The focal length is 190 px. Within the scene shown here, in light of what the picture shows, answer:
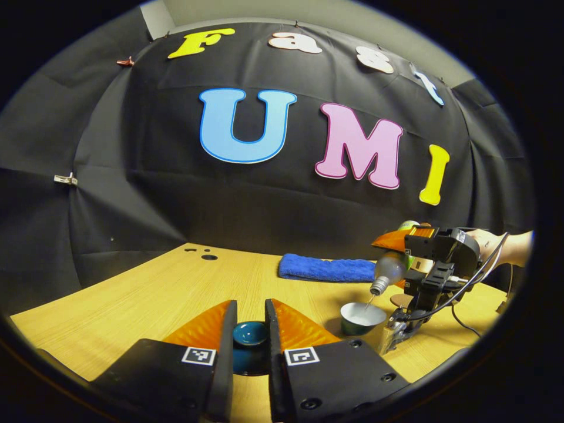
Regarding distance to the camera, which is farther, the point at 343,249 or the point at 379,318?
the point at 343,249

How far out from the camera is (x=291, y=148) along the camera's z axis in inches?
24.36

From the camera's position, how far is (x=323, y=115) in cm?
60.5

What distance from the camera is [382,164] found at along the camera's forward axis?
26.06 inches

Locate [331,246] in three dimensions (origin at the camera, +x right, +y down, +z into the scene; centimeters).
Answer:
(19.3, 15.1, 71.2)

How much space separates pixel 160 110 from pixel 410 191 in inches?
41.92

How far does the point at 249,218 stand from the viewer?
0.666 m

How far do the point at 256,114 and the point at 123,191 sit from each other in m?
0.564

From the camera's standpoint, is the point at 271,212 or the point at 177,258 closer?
the point at 177,258

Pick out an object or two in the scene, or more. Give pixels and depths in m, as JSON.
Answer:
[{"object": "teal ceramic lid", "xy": [250, 333], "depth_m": 0.095}]

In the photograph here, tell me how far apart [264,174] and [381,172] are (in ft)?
1.513

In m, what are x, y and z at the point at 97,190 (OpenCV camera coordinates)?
(-0.601, -0.086, 0.399)

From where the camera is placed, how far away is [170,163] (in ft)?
1.824

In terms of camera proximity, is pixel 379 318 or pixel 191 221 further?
pixel 191 221

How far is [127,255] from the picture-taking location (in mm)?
511

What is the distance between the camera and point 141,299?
0.225 m

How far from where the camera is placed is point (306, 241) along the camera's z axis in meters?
0.701

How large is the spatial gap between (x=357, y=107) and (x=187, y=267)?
87.7 cm
